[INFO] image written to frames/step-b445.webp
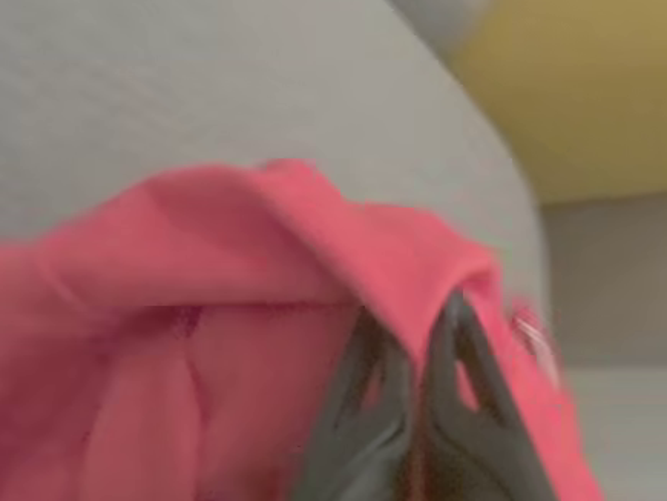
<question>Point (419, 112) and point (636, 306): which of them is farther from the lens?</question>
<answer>point (636, 306)</answer>
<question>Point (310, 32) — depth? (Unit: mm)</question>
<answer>348mm</answer>
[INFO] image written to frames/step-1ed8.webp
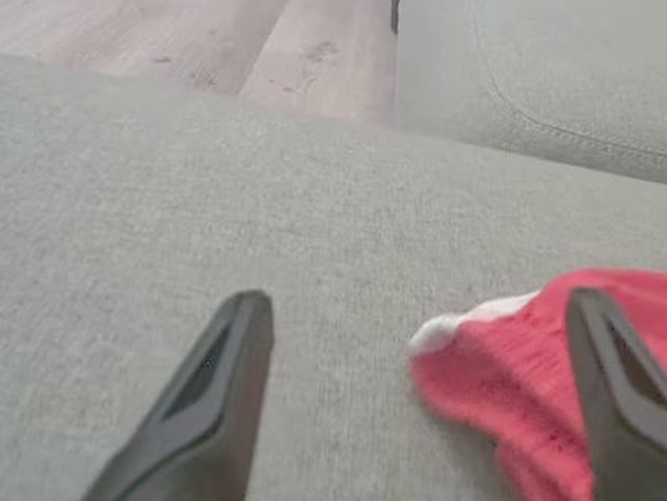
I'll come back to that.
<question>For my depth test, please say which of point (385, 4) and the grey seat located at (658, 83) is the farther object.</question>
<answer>point (385, 4)</answer>
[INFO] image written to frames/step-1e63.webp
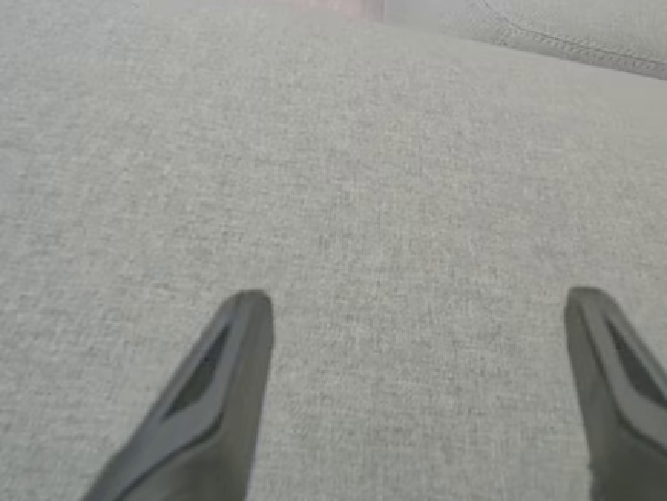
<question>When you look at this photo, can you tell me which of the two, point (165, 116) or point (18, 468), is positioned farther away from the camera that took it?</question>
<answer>point (165, 116)</answer>
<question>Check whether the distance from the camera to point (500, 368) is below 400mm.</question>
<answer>yes</answer>
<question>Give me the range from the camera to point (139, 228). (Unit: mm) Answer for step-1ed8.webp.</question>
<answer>263mm</answer>
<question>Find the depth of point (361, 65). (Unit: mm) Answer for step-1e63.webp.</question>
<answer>337mm</answer>
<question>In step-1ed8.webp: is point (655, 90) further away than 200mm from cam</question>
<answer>yes</answer>
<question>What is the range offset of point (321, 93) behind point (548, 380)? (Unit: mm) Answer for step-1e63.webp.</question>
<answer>110mm</answer>
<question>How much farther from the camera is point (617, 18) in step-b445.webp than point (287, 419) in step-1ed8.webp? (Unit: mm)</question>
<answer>475mm</answer>
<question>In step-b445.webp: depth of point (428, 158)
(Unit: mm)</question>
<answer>446mm</answer>
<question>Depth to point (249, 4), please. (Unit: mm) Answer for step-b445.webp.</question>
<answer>307mm</answer>
